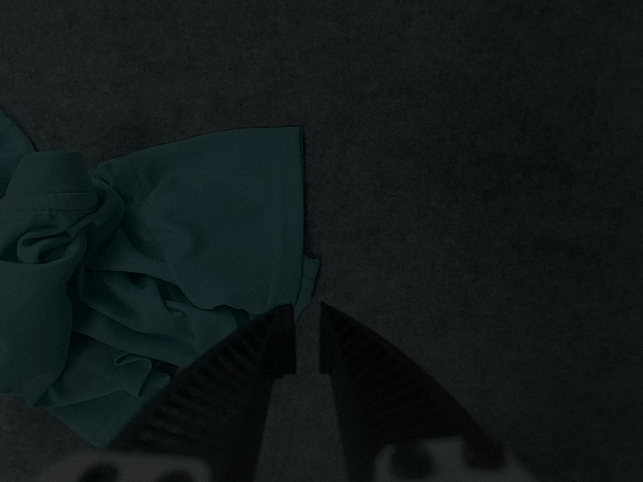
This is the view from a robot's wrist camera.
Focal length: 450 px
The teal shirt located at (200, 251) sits 24.2 centimeters from the camera.
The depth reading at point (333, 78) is 25.2 centimeters.
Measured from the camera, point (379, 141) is 25.2 centimeters away.
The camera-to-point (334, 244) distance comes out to 25.9 centimeters.
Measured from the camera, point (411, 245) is 25.6 centimeters away.
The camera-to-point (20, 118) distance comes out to 27.1 centimeters.
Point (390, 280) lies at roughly 25.8 centimeters from the camera.
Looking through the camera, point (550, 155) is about 24.5 centimeters away.
